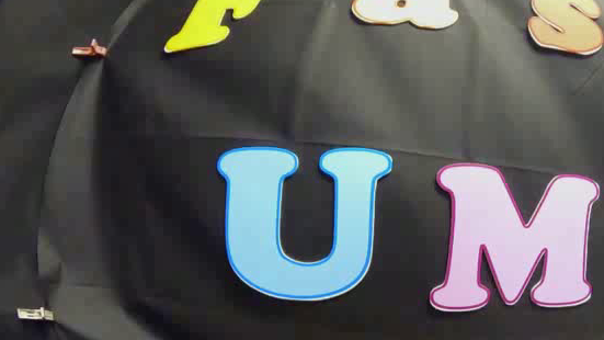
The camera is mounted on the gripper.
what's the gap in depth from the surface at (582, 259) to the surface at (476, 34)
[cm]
16.4 cm.
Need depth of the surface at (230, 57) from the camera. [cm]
The surface at (230, 57) sits about 73.6 cm away.
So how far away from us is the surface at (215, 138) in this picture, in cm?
It's about 69.0 cm away.
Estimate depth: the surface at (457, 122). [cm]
56.9 cm or so.
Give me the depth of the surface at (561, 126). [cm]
Somewhere near 48.9 cm.
